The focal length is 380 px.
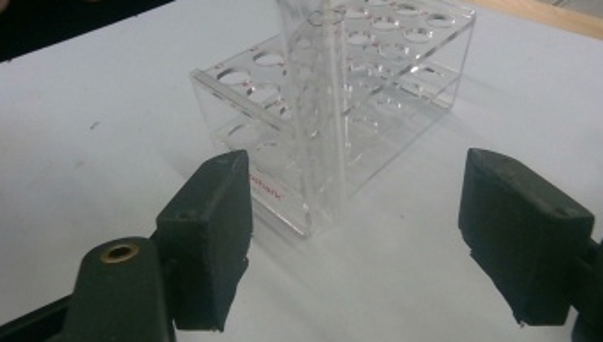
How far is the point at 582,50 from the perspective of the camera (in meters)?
0.324

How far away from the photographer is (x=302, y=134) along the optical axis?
167mm

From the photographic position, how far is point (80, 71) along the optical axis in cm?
35.3

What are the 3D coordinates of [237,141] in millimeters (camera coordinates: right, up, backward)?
(-34, 16, -211)

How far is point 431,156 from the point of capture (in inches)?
9.75

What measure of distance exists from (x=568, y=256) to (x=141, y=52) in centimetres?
38.2

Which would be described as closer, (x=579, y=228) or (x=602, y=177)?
(x=579, y=228)

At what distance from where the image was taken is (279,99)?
0.187 meters

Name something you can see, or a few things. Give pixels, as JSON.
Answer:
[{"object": "clear acrylic rack", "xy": [397, 67]}]

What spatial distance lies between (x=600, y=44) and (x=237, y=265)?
396mm

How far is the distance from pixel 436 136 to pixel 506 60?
0.413ft

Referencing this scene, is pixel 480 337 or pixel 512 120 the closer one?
pixel 480 337

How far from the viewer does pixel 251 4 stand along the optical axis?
1.418 feet

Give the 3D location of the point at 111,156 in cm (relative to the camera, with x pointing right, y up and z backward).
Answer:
(-12.9, 1.0, -27.1)

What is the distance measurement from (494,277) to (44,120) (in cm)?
33.0

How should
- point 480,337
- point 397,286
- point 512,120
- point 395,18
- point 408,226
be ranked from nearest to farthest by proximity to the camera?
1. point 480,337
2. point 397,286
3. point 408,226
4. point 395,18
5. point 512,120

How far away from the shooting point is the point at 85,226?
0.230 metres

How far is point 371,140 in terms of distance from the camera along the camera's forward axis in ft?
0.783
